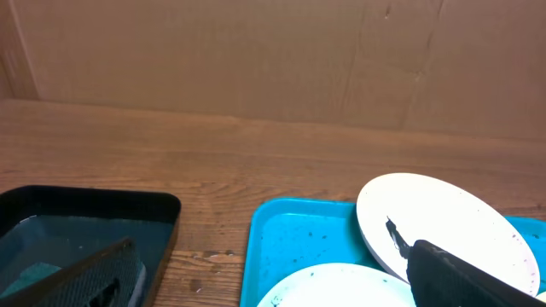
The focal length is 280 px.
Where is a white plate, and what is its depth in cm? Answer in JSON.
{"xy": [438, 214], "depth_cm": 35.5}
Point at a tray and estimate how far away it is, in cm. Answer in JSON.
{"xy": [305, 234], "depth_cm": 32.4}
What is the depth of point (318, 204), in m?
0.355
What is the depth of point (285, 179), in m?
0.425
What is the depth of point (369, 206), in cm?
33.9
